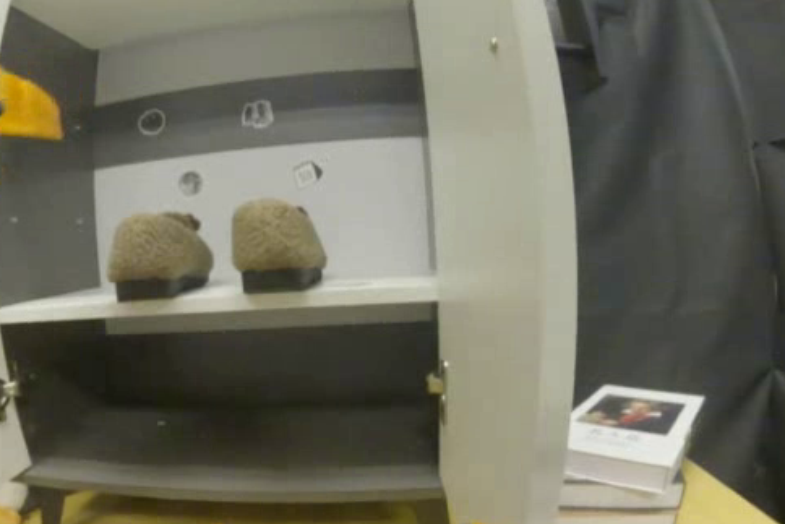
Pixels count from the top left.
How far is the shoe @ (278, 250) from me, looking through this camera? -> It's roughly 41.5 centimetres from the lens.
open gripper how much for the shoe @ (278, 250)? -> 7.3 centimetres wide.
